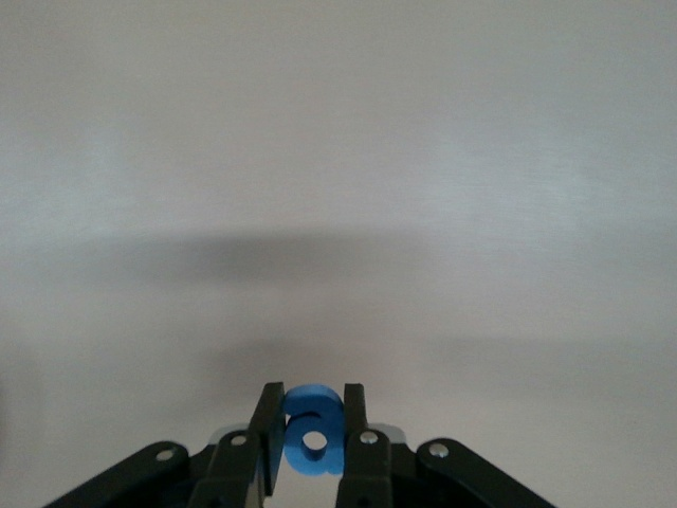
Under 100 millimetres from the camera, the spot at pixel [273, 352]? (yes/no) no
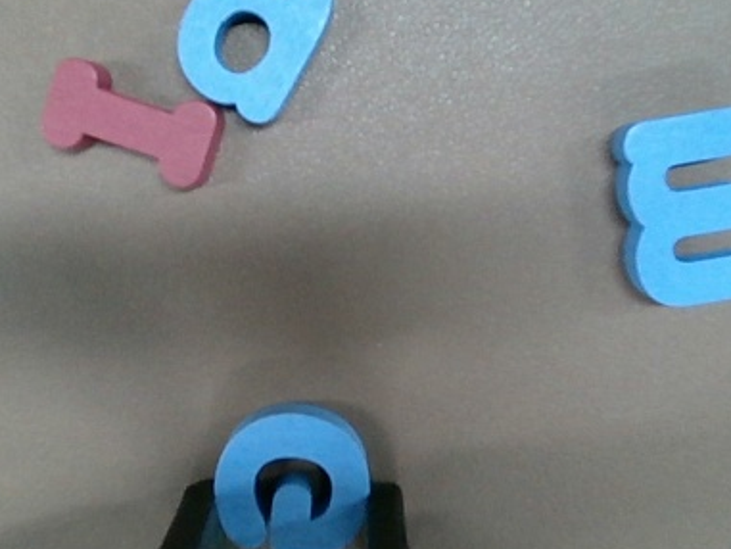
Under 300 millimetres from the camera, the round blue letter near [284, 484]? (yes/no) yes
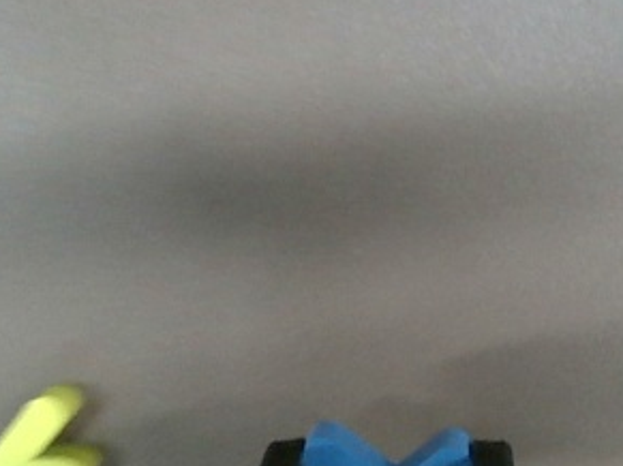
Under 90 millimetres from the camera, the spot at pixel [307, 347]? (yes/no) no
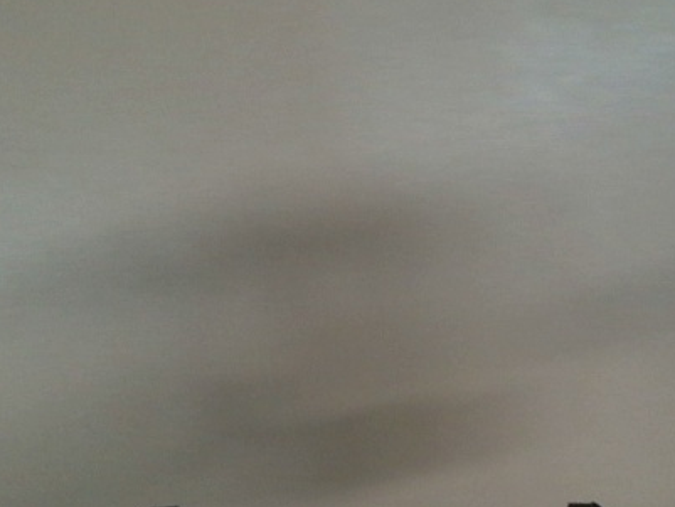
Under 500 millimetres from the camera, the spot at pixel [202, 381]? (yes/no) yes
